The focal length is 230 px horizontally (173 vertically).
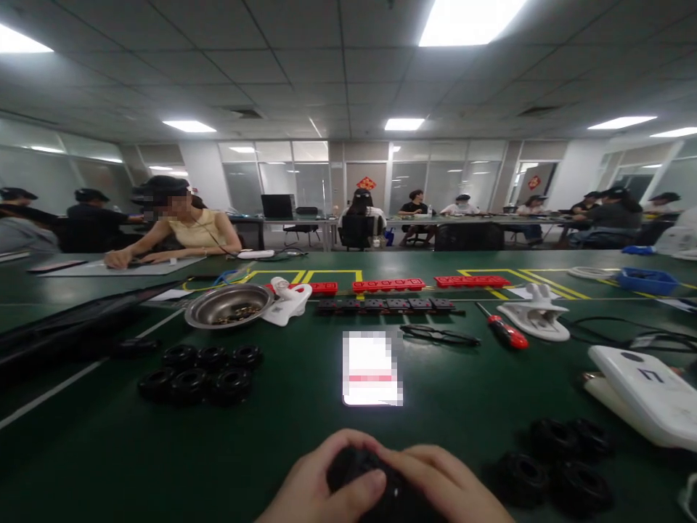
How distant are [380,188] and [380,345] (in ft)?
18.248

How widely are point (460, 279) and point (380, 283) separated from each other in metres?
0.223

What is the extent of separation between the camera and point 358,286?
598mm

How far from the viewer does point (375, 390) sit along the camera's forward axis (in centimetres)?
29.6

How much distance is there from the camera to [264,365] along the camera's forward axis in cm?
35.1

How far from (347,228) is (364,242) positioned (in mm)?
298

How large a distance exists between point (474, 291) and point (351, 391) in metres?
0.552

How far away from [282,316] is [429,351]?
0.980ft

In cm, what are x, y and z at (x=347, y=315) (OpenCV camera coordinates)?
(-0.2, 16.1, 50.3)

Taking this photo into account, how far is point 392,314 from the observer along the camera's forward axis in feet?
1.660

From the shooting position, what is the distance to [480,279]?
2.052 feet

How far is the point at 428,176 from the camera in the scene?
5371 mm

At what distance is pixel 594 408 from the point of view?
26.3cm

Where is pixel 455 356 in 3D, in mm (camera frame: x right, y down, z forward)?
(175, 208, 363)

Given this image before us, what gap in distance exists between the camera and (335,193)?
5168mm

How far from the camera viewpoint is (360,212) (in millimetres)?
2396

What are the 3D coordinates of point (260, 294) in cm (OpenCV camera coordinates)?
(-20.7, 10.6, 53.7)
